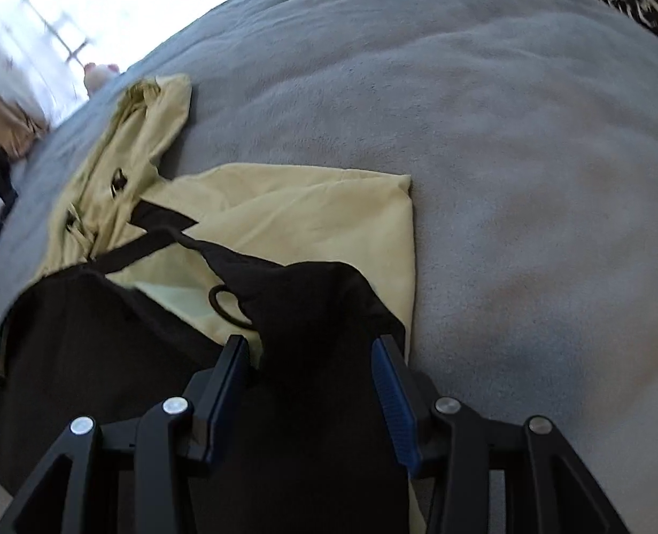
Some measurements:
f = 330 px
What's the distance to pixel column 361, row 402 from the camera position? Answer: about 0.133 metres
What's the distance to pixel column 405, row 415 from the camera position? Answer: about 0.077 metres
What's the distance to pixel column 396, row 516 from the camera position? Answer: about 0.103 metres
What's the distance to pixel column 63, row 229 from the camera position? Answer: about 0.317 metres
